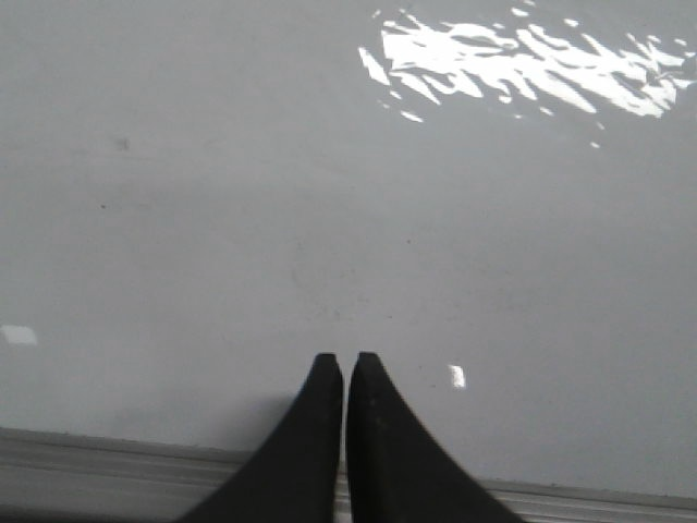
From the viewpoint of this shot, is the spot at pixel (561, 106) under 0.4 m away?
Yep.

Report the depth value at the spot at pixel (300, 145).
~0.165 m.

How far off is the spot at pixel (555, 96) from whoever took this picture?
~0.174 m.

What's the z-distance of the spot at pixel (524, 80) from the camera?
~0.173 m.

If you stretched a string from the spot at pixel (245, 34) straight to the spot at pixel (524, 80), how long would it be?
~0.089 m.

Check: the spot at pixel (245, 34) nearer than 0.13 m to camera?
Nope.

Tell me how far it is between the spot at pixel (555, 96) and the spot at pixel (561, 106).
~0.004 m.

